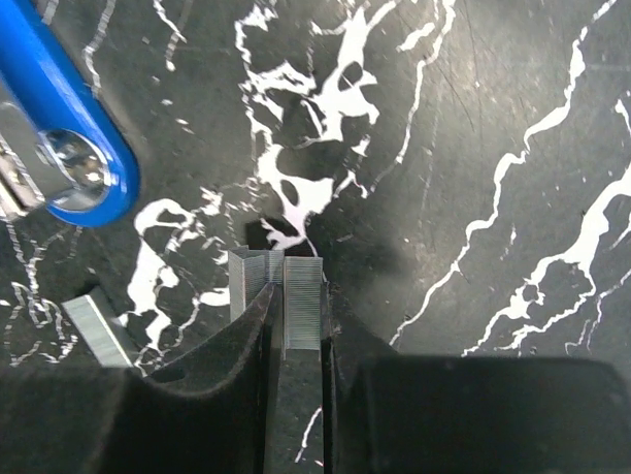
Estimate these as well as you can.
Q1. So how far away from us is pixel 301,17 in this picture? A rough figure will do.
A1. About 0.14 metres

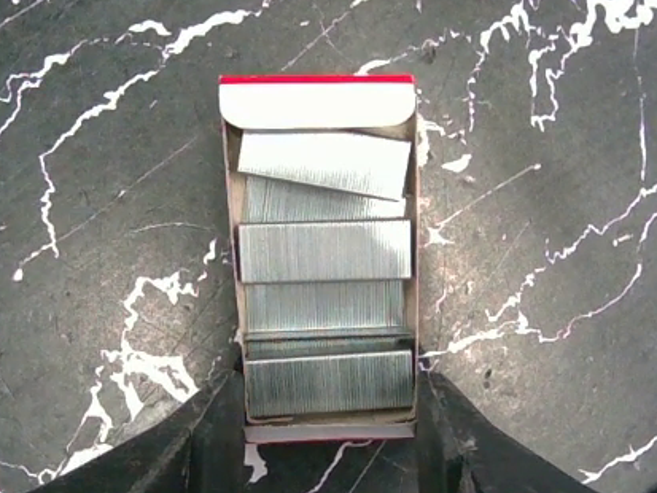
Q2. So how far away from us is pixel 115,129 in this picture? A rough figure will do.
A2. About 0.15 metres

